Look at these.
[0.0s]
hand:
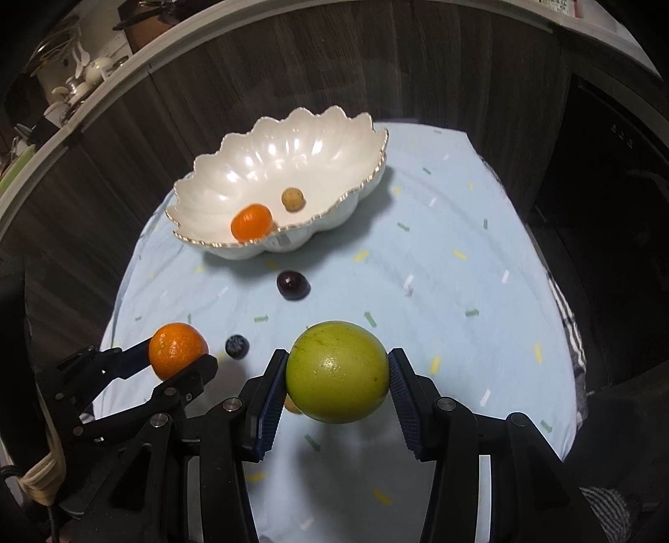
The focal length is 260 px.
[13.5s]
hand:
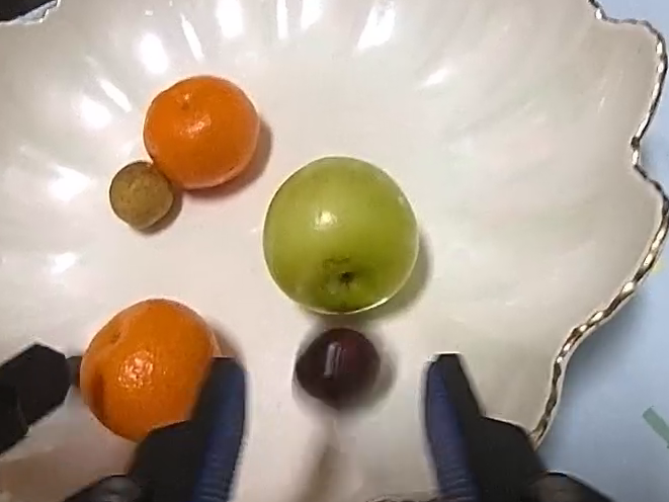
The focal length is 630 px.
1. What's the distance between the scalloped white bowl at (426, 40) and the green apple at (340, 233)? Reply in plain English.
As the crow flies, the scalloped white bowl at (426, 40) to the green apple at (340, 233) is 4.4 inches.
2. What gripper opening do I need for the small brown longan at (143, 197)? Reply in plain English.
Width-wise, the small brown longan at (143, 197) comes in at 1.1 inches.
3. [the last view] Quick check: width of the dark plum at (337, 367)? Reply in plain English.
Measured across, the dark plum at (337, 367) comes to 0.9 inches.
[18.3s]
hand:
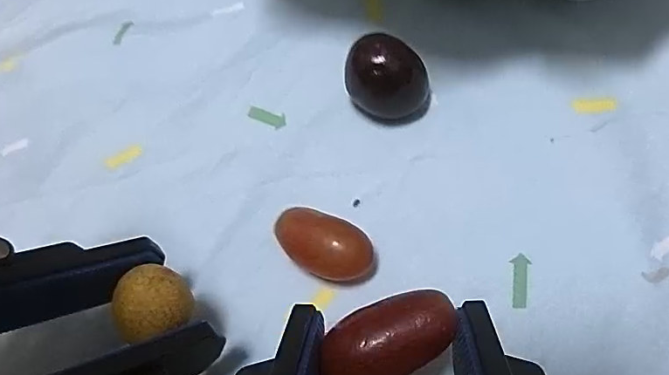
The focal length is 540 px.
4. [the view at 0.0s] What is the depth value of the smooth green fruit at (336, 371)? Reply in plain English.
From where the picture was taken, the smooth green fruit at (336, 371) is about 3.7 inches away.
